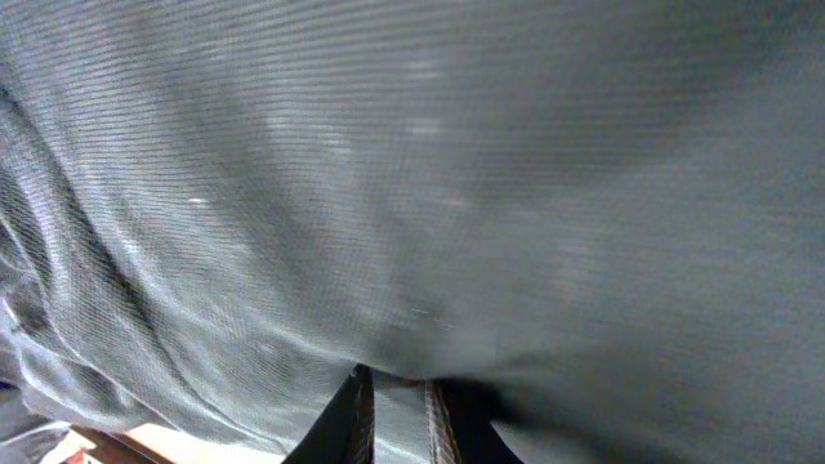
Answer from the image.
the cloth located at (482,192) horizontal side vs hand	right
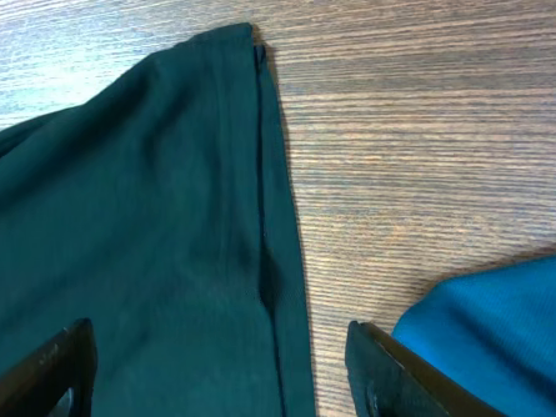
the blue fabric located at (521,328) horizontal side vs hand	right
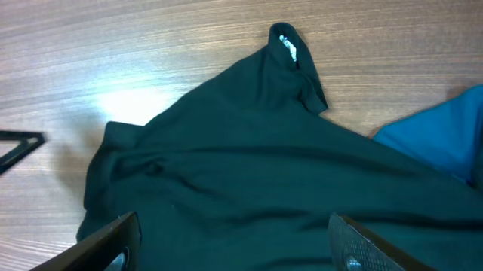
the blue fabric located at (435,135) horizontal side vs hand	right
